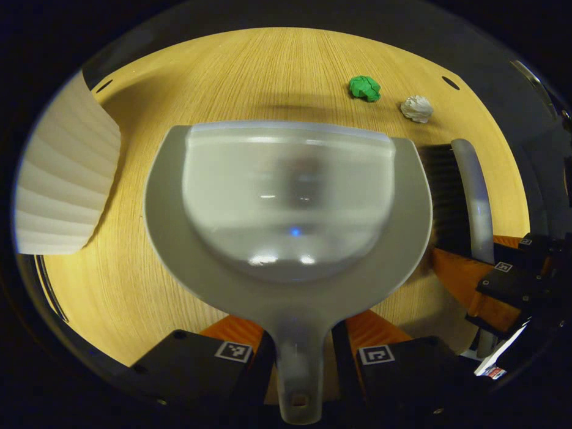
the grey dustpan seen at [289, 203] range from camera: 15.8 cm.
Euclidean distance the spot at pixel [333, 157] to the grey dustpan seen at [289, 203]: 6.0 cm.
depth reading for the spot at pixel [201, 167]: 15.5 cm.
